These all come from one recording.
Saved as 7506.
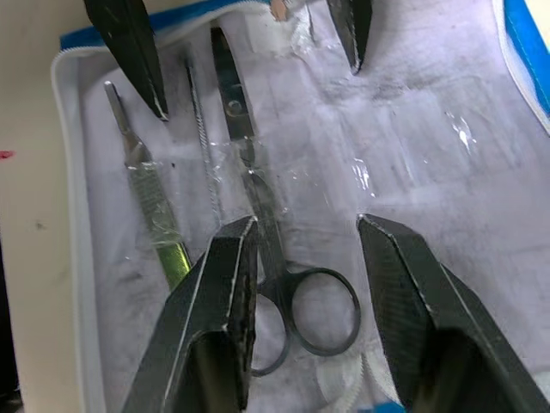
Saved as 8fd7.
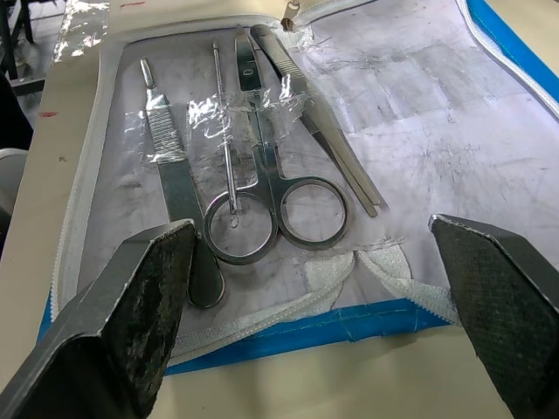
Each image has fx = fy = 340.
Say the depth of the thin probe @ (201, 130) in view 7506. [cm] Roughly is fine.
13 cm
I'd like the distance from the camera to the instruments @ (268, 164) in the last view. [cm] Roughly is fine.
12 cm
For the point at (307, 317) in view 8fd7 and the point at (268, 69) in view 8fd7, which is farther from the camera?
the point at (268, 69) in view 8fd7
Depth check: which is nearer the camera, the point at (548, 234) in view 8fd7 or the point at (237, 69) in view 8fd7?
the point at (548, 234) in view 8fd7
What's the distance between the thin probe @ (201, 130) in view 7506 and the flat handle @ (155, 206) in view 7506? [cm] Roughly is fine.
3 cm
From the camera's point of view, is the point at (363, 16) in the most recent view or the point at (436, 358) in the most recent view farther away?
the point at (363, 16) in the most recent view
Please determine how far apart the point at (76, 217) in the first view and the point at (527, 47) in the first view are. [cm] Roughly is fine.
19 cm
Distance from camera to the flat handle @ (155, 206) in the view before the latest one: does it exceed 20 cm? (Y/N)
N
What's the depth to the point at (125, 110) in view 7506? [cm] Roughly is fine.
13 cm
